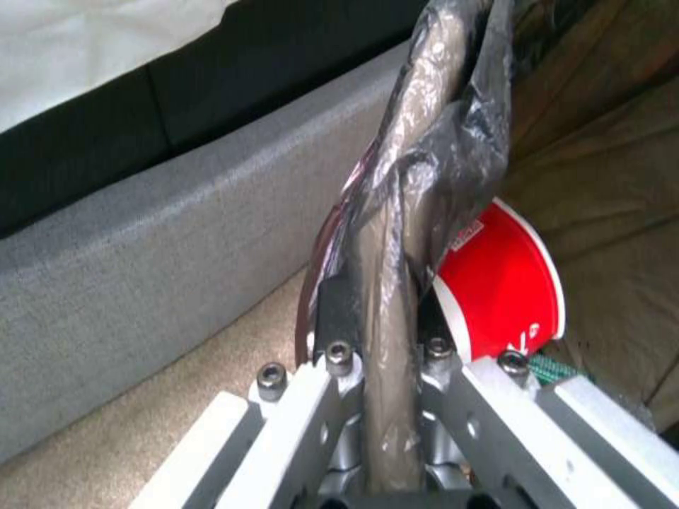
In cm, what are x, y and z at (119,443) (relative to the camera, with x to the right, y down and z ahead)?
(-21.8, 13.9, 34.4)

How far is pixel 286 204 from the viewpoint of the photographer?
0.407 metres

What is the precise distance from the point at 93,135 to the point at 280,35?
7.14 inches

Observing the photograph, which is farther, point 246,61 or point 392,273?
point 246,61

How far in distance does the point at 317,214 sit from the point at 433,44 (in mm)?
353

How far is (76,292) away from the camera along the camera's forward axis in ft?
0.968

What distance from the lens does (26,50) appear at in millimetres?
200

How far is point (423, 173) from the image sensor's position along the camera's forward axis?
10.4cm

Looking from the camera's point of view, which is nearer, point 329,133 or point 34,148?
point 34,148

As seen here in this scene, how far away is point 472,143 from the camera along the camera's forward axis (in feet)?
0.368

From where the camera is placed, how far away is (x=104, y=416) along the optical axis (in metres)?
0.356

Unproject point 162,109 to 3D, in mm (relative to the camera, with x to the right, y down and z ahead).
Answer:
(-157, -100, 308)

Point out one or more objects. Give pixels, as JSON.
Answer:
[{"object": "bin", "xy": [601, 205]}]

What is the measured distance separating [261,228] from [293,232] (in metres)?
0.055

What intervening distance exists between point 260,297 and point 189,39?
25.1 centimetres

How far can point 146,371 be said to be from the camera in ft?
1.269

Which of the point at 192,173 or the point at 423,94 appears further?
the point at 192,173

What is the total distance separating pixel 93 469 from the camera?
1.083ft
